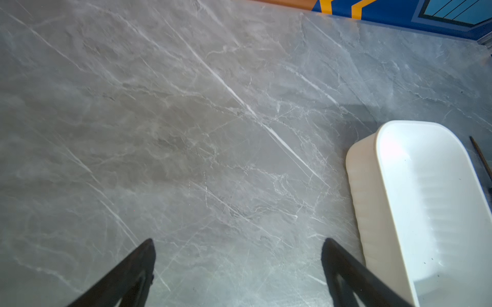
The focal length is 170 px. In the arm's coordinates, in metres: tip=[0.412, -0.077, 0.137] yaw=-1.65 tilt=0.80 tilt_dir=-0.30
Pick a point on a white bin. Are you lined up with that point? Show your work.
White bin: at (422, 212)
Spot straight below the gripper: (218, 228)
Gap right in the picture ≈ 0.335 m
Gap up in the picture ≈ 0.016 m
Picture right, in the arm's axes = (cos(yaw), sin(yaw)) = (cos(-1.65), sin(-1.65)) = (-0.079, -0.997)
Picture up, in the arm's axes = (-sin(yaw), cos(yaw)) = (0.997, -0.079)
Move = gap right * picture right + gap up * picture up = 0.335 * (-0.079, -0.997) + 0.016 * (0.997, -0.079) = (-0.011, -0.335) m
New position = tip + move = (0.412, -0.077) + (-0.011, -0.335) = (0.401, -0.412) m
Distance to move = sqrt((-0.011)^2 + (-0.335)^2) = 0.335 m
Lined up (within 0.02 m)? 0.335 >= 0.02, so no
